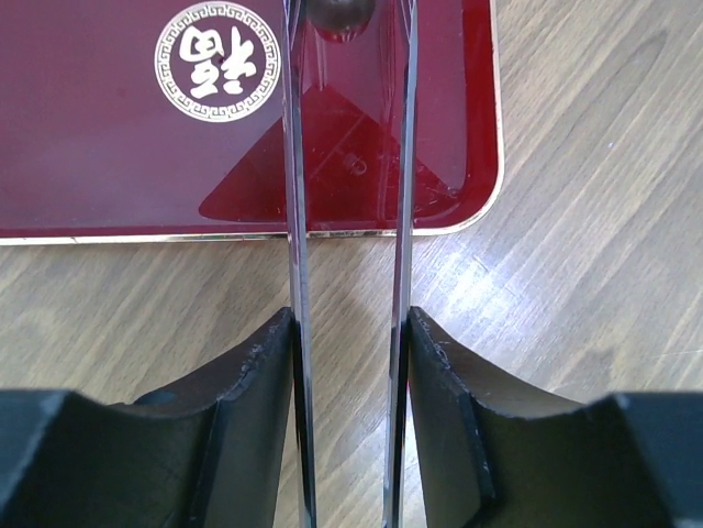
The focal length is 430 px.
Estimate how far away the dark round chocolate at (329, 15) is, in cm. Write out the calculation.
Real span ≈ 3.0 cm
Endpoints: (307, 15), (371, 15)
Span in pixels = 371 - 307 = 64 px
Depth = focal length · real span / span in pixels = 430 · 3.0 / 64 = 20.2 cm
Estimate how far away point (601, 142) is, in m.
0.203
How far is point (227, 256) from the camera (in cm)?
19.0
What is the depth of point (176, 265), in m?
0.189
